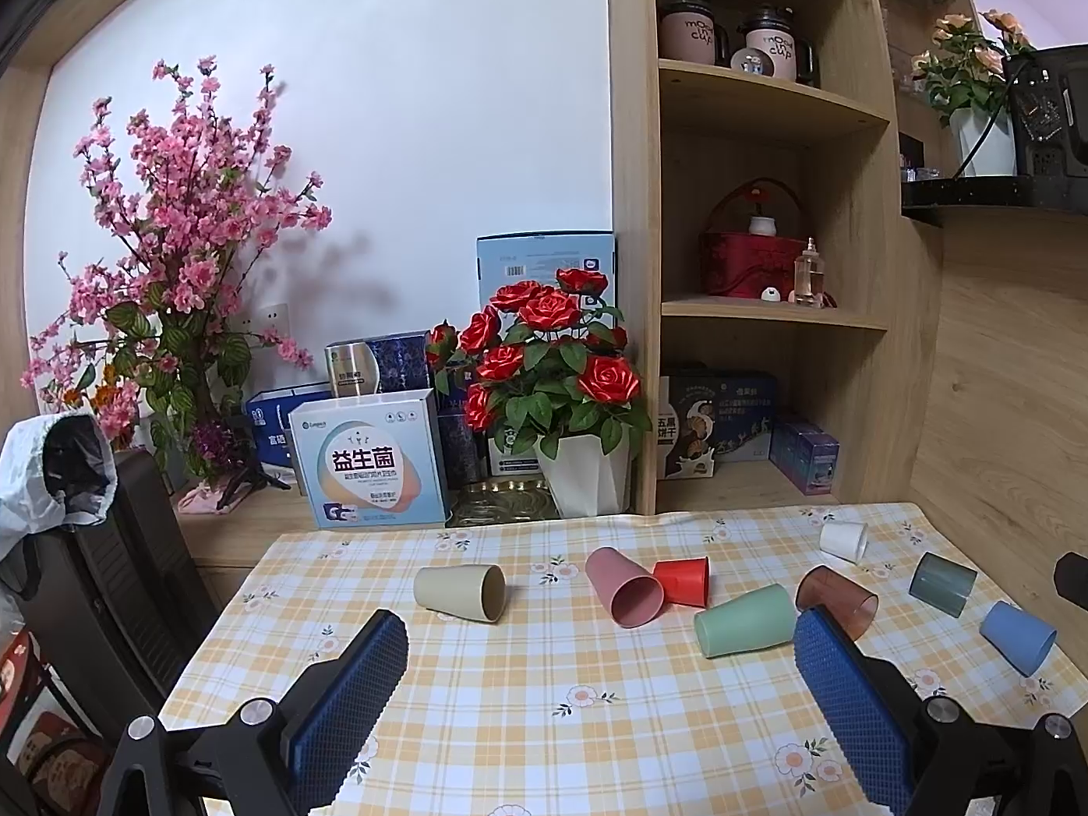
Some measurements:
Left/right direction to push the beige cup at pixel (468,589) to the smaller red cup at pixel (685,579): right.
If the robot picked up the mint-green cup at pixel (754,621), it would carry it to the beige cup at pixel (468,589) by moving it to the left in the frame.
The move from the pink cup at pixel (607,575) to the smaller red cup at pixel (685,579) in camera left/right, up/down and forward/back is 9.6 cm to the right, 0.7 cm down and 0.1 cm forward.
